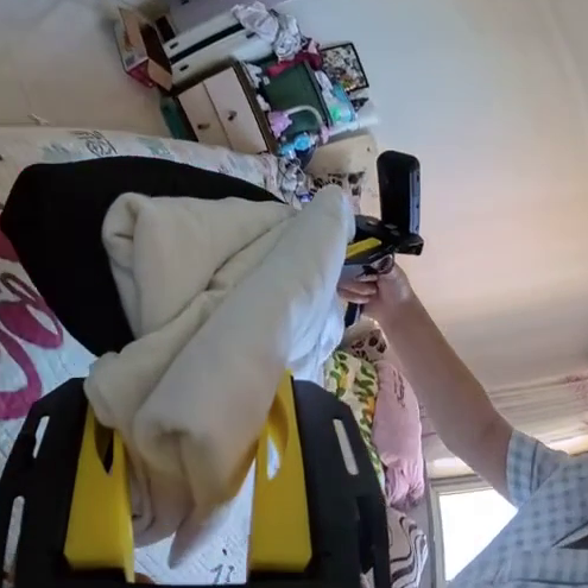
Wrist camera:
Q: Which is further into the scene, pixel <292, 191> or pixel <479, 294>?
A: It's pixel <479, 294>.
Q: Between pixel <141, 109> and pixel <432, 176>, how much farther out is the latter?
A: That's about 0.80 m.
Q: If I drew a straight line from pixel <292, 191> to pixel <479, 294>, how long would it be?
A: Around 1.72 m, point to point.
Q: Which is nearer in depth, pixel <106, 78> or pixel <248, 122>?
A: Going with pixel <106, 78>.
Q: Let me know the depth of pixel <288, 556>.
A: It's about 0.05 m away.
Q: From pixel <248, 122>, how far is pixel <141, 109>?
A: I'd say 0.58 m.
